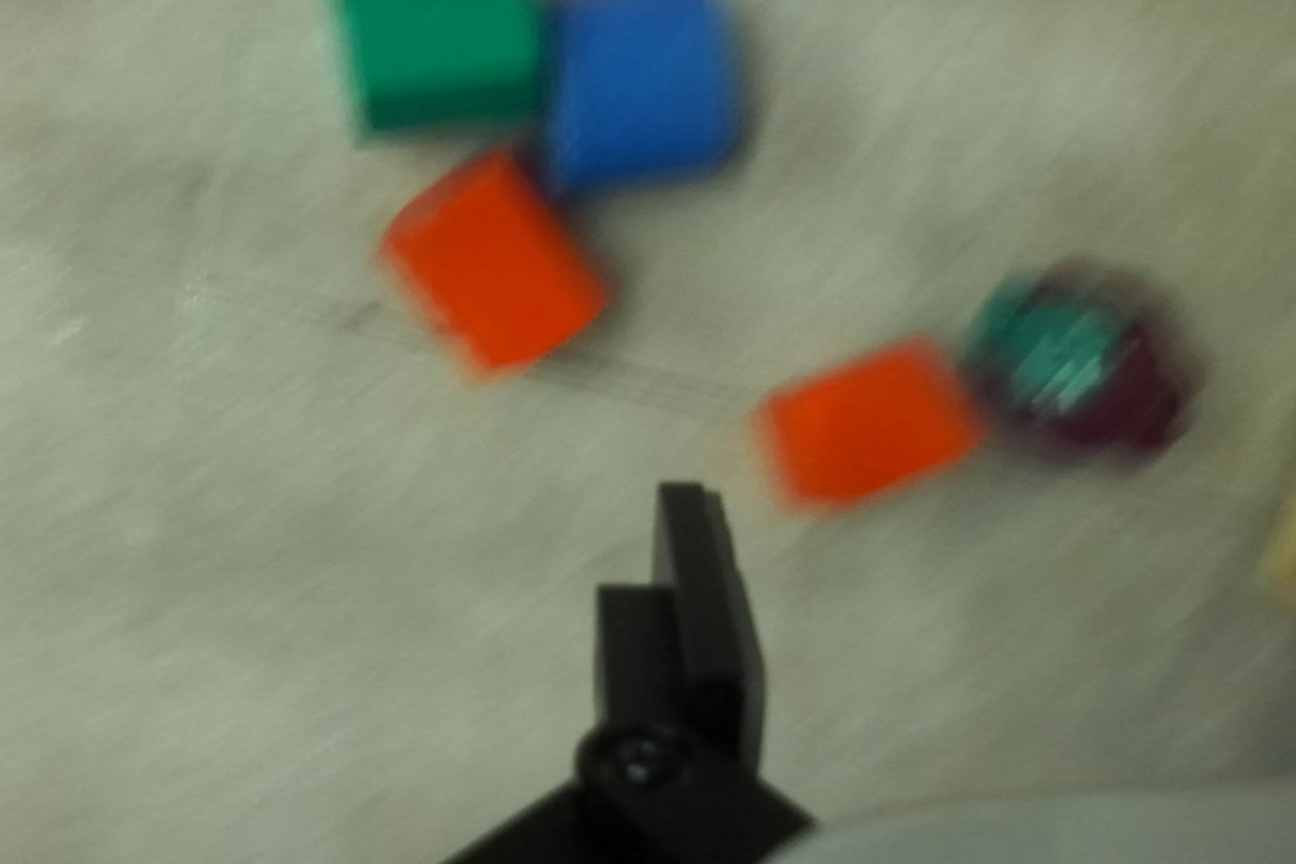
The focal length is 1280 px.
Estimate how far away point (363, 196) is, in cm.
30.3
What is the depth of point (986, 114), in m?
0.328
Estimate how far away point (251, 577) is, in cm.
33.0
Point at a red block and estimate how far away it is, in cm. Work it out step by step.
Pixel: (871, 425)
Opposite edges: (841, 365), (891, 487)
Span in pixels = √((891 - 841)² + (487 - 365)²) = 132 px
Actual span ≈ 3.2 cm
Distance = focal length · actual span / span in pixels = 1280 · 3.2 / 132 = 31.0 cm
